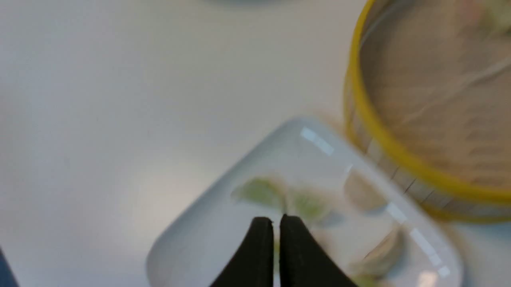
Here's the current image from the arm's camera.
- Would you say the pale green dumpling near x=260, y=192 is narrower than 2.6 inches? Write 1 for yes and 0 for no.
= 1
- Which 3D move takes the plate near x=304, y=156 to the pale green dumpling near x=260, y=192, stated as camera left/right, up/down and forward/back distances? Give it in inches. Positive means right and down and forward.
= -2.0, +1.6, -0.3
